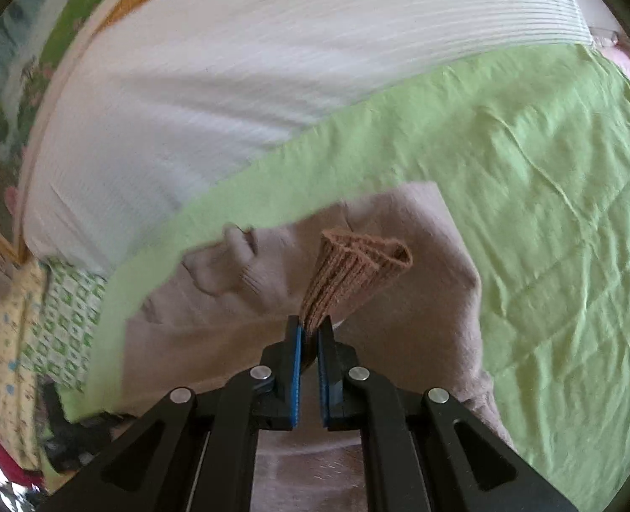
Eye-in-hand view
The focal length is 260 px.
In this image, the depth of the white striped bedcover located at (246, 82) is roughly 27.8 cm.
In this image, the depth of the spot at (474, 330) is roughly 12.9 cm.
In this image, the depth of the spot at (274, 220) is roughly 33.7 cm.
In this image, the depth of the spot at (242, 256) is roughly 29.0 cm.
In this image, the depth of the spot at (228, 163) is roughly 37.0 cm.
